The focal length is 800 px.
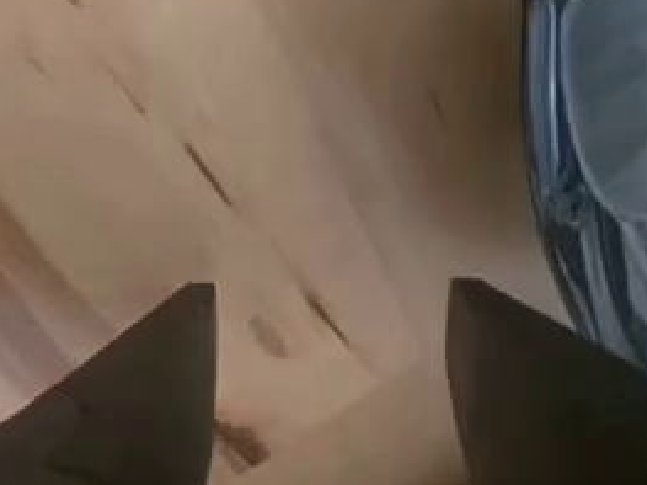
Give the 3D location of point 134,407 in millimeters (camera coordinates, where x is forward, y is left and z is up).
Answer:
(69, 16, -14)

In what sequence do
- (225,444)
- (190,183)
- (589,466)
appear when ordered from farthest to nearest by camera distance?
(225,444), (190,183), (589,466)

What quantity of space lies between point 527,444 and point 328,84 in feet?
0.161

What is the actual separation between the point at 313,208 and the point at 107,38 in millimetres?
37

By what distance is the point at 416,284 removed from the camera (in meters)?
0.125

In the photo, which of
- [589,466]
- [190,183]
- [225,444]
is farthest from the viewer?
[225,444]

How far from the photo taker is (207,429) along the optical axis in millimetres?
94

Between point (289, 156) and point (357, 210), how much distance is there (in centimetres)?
1.4

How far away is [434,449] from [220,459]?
1.56 inches

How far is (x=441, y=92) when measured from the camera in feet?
0.366

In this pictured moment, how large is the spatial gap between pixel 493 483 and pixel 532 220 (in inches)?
1.89

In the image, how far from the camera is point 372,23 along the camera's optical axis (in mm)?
102

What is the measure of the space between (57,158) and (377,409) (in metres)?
0.068

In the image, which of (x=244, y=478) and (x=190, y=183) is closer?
(x=190, y=183)

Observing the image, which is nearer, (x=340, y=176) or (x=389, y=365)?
(x=340, y=176)

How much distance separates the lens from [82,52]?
89 mm

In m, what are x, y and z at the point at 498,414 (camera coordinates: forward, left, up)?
(0.092, -0.019, -0.019)

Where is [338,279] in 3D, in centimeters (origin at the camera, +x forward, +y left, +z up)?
(11.8, -0.2, -0.5)

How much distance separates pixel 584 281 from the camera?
0.113 metres

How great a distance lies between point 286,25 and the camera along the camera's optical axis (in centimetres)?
9.7

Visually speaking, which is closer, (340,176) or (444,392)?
(340,176)

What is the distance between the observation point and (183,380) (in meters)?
0.078

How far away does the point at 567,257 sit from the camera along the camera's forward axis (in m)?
0.110
